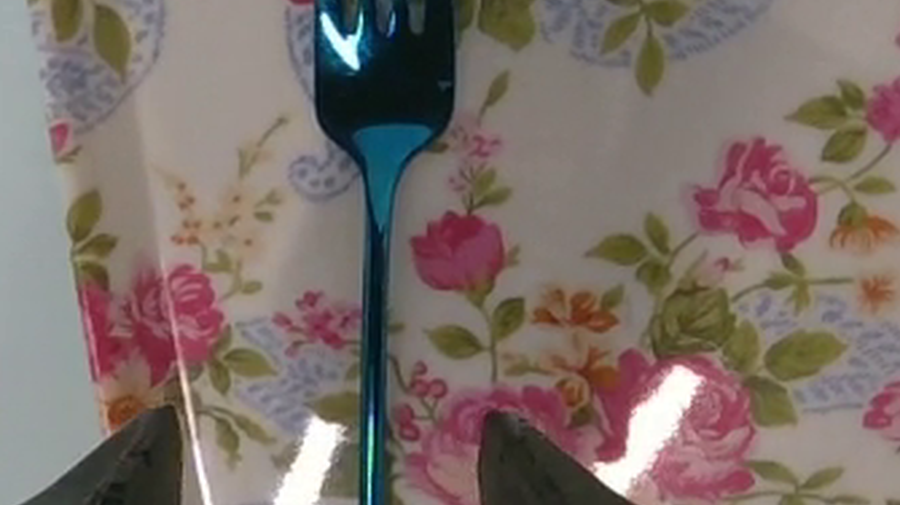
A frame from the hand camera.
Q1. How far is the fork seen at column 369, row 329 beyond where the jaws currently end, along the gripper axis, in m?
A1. 0.034 meters

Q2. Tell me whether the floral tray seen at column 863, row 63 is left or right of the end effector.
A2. Right

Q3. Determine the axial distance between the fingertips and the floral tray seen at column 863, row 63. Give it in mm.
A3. 53 millimeters

